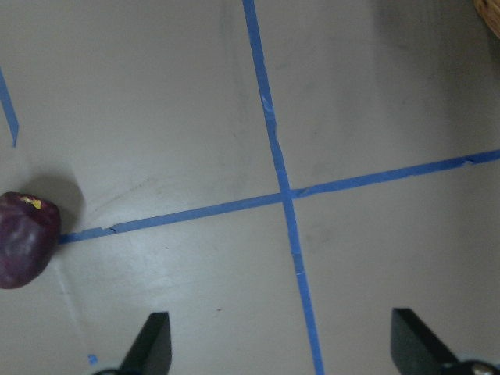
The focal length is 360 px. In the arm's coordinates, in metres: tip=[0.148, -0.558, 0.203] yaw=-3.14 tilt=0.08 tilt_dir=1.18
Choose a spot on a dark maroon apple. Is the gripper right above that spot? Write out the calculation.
Dark maroon apple: at (30, 219)
Where the gripper would land: (270, 212)
Error right in the picture ≈ -0.214 m
Error up in the picture ≈ 0.006 m
Picture right, in the arm's axes = (cos(yaw), sin(yaw)) = (cos(-3.14), sin(-3.14)) = (-1.000, -0.002)
Picture up, in the arm's axes = (-sin(yaw), cos(yaw)) = (0.002, -1.000)
Move = error right × picture right + error up × picture up = -0.214 × (-1.000, -0.002) + 0.006 × (0.002, -1.000) = (0.214, -0.006) m
Goal = tip + move = (0.148, -0.558) + (0.214, -0.006) = (0.362, -0.564) m
Distance to move = √(0.214² + (-0.006)²) = 0.214 m
Lined up (within 0.02 m)? 0.214 ≥ 0.02, so no
